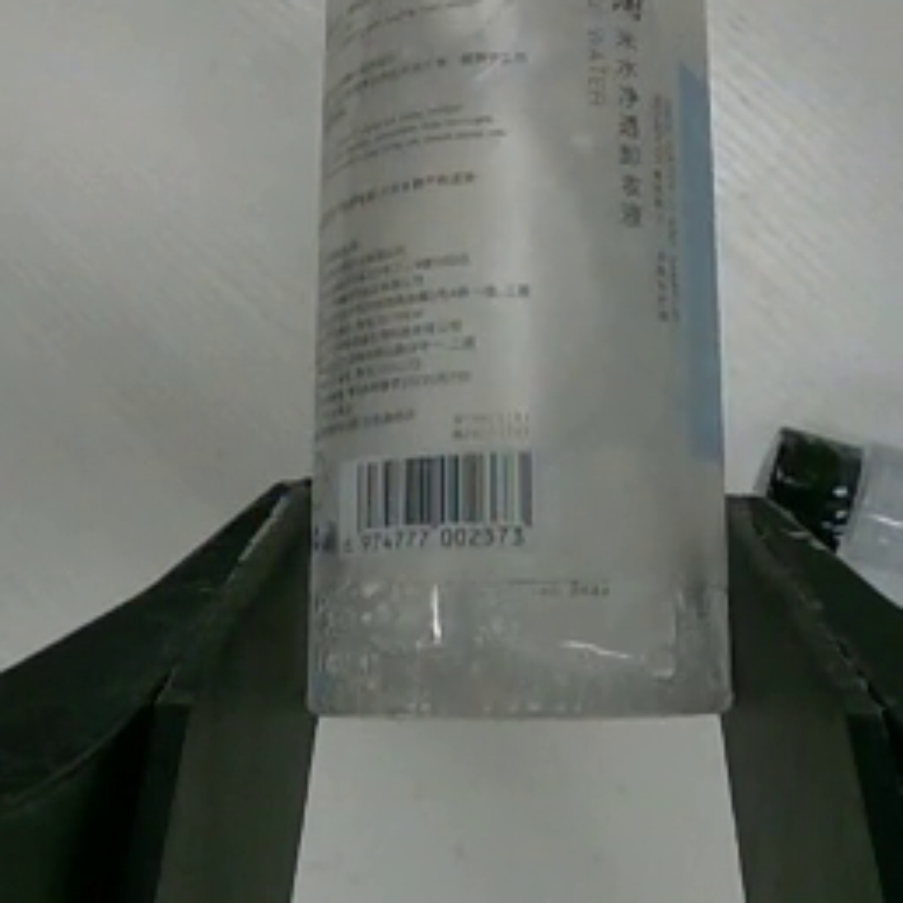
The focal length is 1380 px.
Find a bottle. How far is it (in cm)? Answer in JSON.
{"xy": [516, 470], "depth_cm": 11.9}
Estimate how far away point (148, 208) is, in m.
0.365
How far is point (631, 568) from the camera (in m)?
0.121
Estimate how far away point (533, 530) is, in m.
0.118
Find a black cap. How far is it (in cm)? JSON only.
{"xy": [813, 481], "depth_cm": 31.5}
